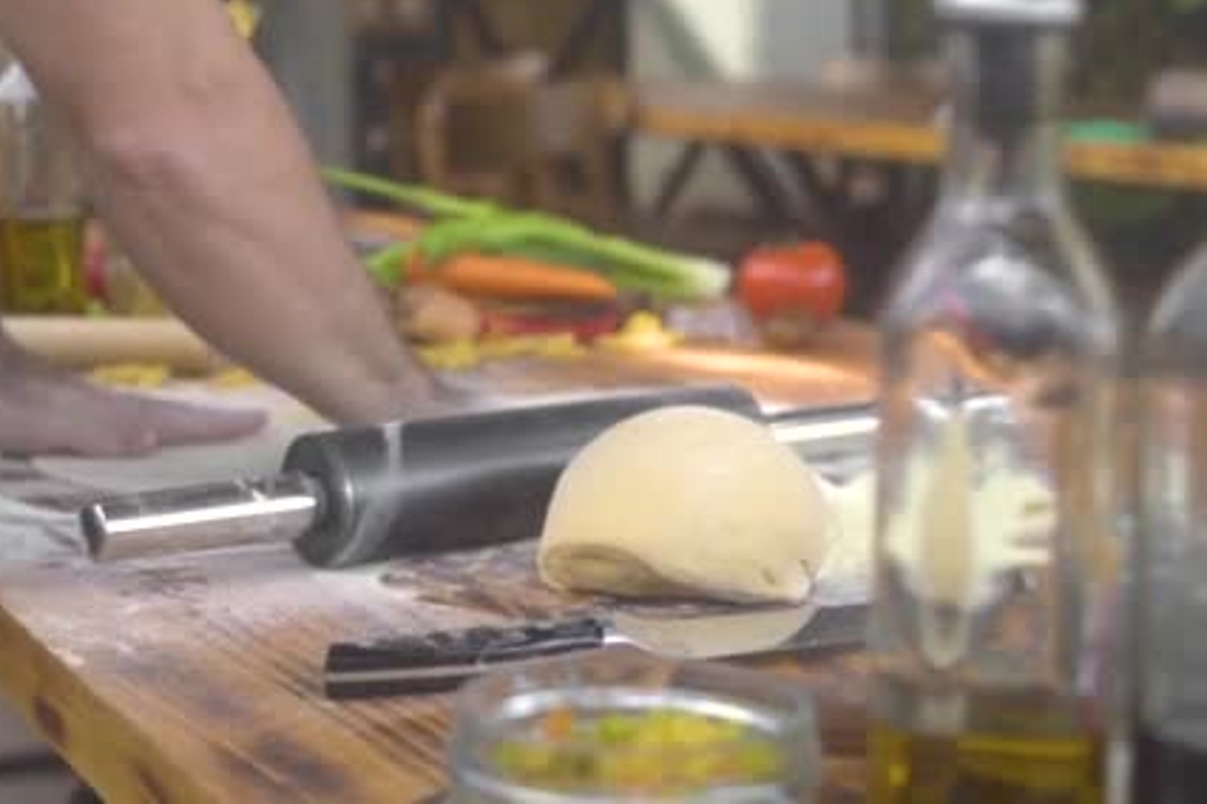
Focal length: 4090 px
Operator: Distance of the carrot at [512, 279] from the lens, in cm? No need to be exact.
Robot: roughly 289 centimeters
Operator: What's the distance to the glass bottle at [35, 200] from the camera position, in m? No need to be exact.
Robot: roughly 2.80 meters
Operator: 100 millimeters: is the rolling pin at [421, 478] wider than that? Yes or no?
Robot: no
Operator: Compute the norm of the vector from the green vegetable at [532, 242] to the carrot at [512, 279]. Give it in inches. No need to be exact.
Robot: roughly 2 inches
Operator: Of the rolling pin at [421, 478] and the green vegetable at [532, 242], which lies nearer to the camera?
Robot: the rolling pin
